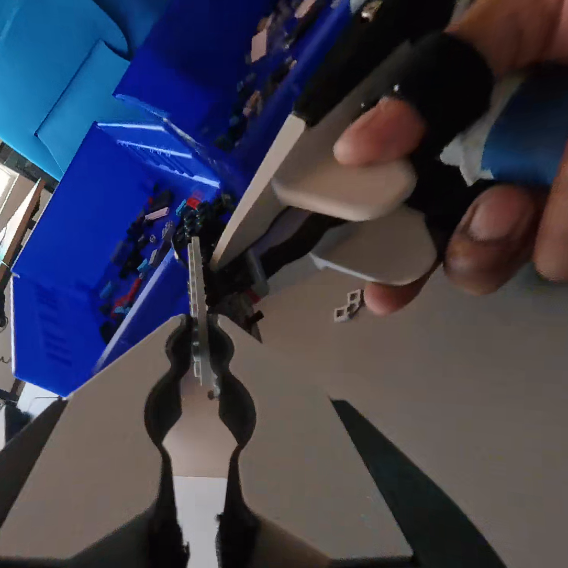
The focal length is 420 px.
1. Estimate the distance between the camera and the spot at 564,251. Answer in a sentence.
Its depth is about 149 millimetres.
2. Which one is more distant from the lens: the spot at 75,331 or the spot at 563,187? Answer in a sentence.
It would be the spot at 75,331.
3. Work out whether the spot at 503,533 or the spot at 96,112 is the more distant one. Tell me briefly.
The spot at 96,112, I'd say.
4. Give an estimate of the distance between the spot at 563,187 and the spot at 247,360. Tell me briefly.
Just about 101 millimetres.
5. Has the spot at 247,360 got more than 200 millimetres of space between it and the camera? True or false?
false
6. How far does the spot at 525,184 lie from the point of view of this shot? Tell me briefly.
Approximately 162 millimetres.
